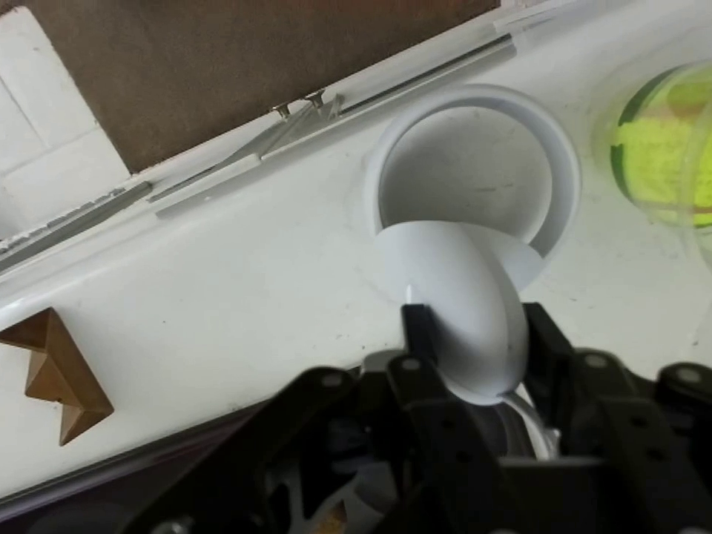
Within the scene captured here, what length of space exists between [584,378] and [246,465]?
74 millimetres

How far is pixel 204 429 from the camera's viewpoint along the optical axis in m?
0.29

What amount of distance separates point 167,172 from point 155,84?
0.765 feet

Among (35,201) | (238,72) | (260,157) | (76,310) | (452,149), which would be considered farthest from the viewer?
(35,201)

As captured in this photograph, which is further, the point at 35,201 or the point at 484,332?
the point at 35,201

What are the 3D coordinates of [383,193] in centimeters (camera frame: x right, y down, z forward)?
(1.3, -3.5, 25.7)

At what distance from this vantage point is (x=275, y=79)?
1.41m

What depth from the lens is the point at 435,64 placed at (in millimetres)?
1303

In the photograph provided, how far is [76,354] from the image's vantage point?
0.28 m

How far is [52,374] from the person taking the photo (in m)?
0.26

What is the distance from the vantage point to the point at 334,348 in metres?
0.28

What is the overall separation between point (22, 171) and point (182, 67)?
20.19 inches

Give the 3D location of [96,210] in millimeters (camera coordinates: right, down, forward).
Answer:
(-492, -108, 1054)

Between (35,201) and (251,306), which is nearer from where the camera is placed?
(251,306)

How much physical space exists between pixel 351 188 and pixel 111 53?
1360mm

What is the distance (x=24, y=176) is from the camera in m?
1.48

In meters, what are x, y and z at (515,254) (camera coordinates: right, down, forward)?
(0.056, -0.004, 0.188)

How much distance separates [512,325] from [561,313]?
147mm

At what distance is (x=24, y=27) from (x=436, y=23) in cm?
100.7

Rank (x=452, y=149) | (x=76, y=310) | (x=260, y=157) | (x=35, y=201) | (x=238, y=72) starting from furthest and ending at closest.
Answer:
(x=35, y=201) > (x=238, y=72) > (x=260, y=157) > (x=76, y=310) > (x=452, y=149)

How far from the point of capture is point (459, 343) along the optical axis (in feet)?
0.52

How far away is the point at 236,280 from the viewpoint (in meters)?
0.27

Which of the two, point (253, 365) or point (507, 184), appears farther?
point (253, 365)
